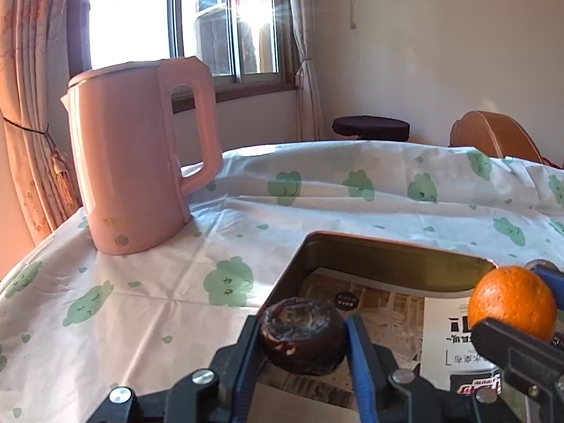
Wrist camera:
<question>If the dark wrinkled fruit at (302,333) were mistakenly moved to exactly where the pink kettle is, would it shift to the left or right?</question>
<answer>left</answer>
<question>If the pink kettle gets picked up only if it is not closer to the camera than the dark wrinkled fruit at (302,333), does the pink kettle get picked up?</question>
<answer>yes</answer>
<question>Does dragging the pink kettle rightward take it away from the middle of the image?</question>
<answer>no</answer>
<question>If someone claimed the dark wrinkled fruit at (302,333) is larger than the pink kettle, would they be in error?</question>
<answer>yes</answer>
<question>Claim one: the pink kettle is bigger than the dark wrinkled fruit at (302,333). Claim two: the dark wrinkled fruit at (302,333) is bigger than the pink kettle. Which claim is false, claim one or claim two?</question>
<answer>claim two</answer>
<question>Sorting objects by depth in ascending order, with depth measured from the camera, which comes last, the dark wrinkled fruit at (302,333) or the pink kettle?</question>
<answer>the pink kettle</answer>
